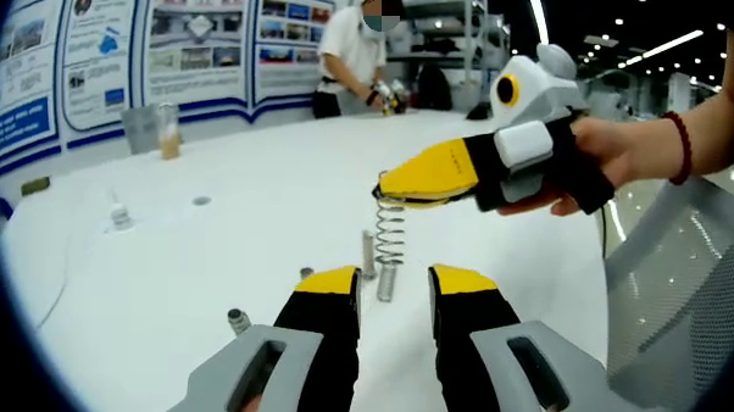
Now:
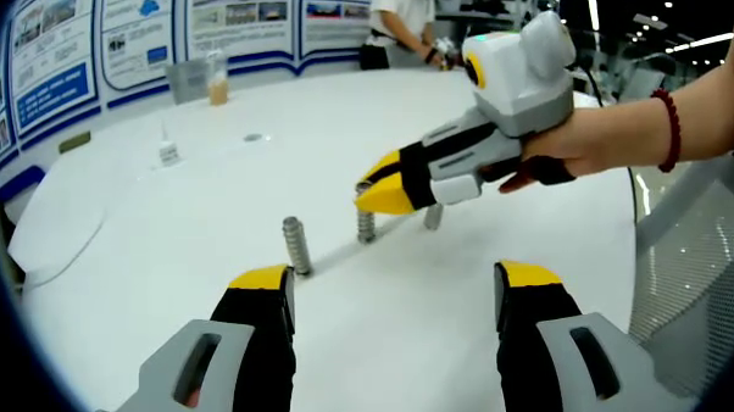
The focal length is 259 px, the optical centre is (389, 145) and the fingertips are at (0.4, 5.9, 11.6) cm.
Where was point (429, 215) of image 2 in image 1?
[382, 286]
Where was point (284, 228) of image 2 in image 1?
[230, 321]
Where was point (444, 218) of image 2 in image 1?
[397, 286]
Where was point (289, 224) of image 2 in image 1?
[234, 318]
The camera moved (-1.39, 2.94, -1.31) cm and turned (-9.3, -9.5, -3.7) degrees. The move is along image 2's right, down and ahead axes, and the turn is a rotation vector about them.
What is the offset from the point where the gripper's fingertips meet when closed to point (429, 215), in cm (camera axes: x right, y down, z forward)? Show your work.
In image 1: (382, 286)
Lens distortion: too large to triangulate
Estimated depth ≈ 25.3 cm
Right of the camera ≈ 4.1 cm
Down from the camera ≈ 7.1 cm
From the fingertips = (right, down, depth) − fingertips = (4.1, 7.1, 25.3) − (0.4, 5.9, 11.6) = (3.7, 1.2, 13.7) cm
Between the fingers? no
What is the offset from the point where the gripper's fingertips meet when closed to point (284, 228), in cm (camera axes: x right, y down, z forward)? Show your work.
In image 1: (230, 321)
Lens distortion: too large to triangulate
Estimated depth ≈ 16.2 cm
Right of the camera ≈ -7.2 cm
Down from the camera ≈ 5.8 cm
From the fingertips = (right, down, depth) − fingertips = (-7.2, 5.8, 16.2) − (0.4, 5.9, 11.6) = (-7.6, -0.1, 4.6) cm
Between the fingers? no
